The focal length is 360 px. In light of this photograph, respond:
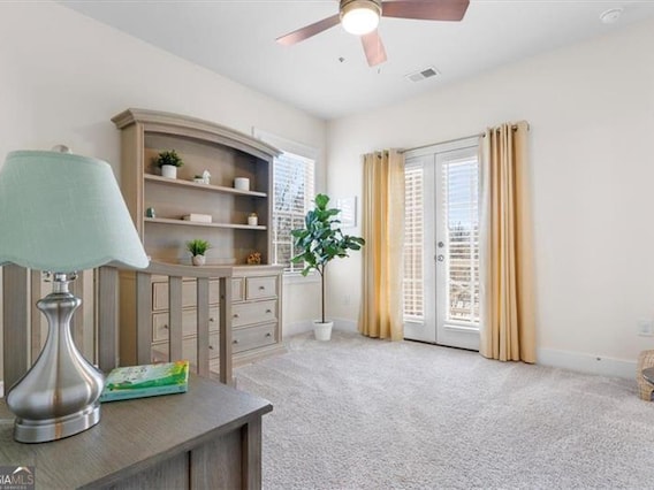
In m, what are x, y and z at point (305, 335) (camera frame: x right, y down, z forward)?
(-0.27, 1.15, 4.58)

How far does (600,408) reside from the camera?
93.5 inches

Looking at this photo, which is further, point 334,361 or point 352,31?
point 334,361

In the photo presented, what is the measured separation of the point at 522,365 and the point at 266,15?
3.73 m

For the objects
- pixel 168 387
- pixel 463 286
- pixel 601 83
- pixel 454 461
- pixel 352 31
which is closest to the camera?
pixel 168 387

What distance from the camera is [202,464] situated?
0.84 meters

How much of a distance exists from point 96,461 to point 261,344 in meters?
3.01

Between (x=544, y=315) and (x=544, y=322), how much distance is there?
64 millimetres

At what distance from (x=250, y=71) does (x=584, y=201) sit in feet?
11.3

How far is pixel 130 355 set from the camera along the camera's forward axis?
2682mm

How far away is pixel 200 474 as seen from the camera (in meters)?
0.84

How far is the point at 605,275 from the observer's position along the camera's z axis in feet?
10.0

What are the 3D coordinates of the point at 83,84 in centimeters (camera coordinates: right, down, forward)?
(-195, -129, 290)

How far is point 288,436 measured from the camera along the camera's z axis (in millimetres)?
2054

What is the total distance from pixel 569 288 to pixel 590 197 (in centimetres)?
83

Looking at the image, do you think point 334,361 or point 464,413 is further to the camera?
point 334,361

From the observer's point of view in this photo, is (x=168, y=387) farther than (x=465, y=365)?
No

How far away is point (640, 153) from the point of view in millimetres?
2899

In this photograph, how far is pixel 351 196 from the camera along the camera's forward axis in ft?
15.8

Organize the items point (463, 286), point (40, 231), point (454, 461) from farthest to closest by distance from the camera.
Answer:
point (463, 286), point (454, 461), point (40, 231)

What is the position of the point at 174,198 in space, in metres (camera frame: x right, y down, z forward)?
(-1.45, -0.45, 3.45)

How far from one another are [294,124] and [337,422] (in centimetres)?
365

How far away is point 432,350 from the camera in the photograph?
384 cm
